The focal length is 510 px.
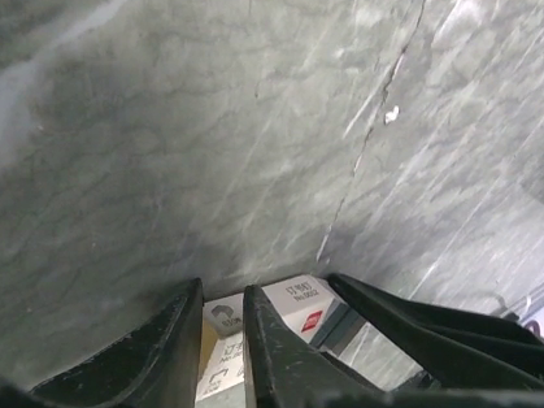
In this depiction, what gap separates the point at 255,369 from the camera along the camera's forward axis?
86mm

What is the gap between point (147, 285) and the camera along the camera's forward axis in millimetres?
134

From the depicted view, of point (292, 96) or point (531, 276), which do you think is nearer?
point (292, 96)

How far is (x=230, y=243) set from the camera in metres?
0.149

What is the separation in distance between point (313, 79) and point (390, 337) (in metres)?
0.095

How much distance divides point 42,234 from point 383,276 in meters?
0.181

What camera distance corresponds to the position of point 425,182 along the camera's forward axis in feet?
0.718

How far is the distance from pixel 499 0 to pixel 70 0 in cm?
14.6

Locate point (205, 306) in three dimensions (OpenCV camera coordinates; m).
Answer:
(-0.021, 0.031, 0.155)

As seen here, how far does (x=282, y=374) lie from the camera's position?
81 mm

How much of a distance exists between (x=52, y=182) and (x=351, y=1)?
8.2cm

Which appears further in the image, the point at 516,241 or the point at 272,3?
the point at 516,241

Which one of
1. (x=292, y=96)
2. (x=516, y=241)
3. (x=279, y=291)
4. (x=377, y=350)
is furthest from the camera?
(x=516, y=241)

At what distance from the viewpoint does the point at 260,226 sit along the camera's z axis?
0.507 ft

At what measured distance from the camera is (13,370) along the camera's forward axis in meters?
0.118

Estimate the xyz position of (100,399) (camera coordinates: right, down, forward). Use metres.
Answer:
(-0.023, 0.026, 0.065)

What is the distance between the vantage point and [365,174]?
0.592ft

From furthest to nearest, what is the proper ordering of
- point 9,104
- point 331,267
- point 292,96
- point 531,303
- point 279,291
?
point 531,303 → point 331,267 → point 279,291 → point 292,96 → point 9,104

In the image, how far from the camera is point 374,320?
18.4 cm

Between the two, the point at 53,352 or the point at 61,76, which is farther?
the point at 53,352

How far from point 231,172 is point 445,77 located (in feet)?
0.299

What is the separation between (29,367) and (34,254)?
0.036 meters

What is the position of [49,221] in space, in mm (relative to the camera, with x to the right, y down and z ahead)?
(-46, 4, 102)
